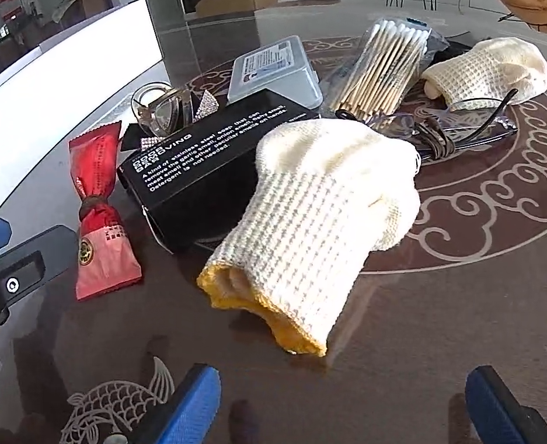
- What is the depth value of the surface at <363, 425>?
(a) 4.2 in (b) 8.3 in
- (a) 4.2 in
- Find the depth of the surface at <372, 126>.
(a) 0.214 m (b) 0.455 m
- (a) 0.214 m
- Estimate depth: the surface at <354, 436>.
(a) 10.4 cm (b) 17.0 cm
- (a) 10.4 cm
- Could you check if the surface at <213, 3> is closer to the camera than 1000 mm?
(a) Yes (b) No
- (b) No
